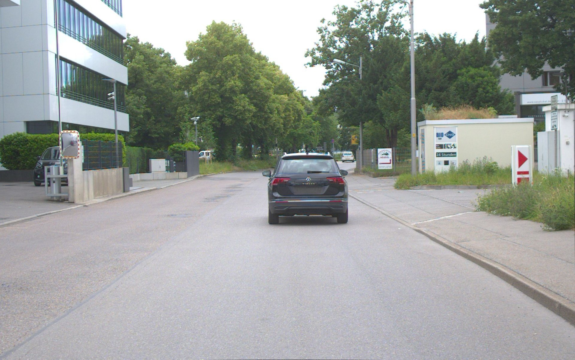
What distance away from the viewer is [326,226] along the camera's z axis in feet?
73.8

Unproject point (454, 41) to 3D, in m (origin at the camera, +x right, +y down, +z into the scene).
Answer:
(10.74, -8.49, 65.23)

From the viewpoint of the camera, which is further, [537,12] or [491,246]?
[537,12]

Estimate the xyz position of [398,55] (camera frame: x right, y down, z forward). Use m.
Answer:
(8.01, -8.48, 72.83)

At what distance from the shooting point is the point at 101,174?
37452 mm

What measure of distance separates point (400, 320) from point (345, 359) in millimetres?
1882

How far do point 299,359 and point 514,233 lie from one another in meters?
10.5

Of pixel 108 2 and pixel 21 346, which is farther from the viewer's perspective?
pixel 108 2

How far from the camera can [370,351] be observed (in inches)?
314

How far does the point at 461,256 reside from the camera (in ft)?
49.5

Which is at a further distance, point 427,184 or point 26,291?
point 427,184

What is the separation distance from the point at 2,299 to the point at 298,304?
133 inches

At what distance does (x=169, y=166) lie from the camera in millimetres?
71227

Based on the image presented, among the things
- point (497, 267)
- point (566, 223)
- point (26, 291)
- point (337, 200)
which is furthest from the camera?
point (337, 200)

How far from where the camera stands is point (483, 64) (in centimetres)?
6370

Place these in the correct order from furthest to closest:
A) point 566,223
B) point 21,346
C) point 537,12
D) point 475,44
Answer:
point 475,44 > point 537,12 > point 566,223 > point 21,346

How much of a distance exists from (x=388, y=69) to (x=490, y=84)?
39.3ft

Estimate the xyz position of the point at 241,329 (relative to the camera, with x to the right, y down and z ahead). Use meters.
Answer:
(-0.39, 1.34, 9.07)

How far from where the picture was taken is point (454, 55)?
64914 millimetres

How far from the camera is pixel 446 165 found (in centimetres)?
4418

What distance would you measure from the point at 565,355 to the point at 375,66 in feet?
221

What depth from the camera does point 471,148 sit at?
1813 inches

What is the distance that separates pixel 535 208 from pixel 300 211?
5.02 m
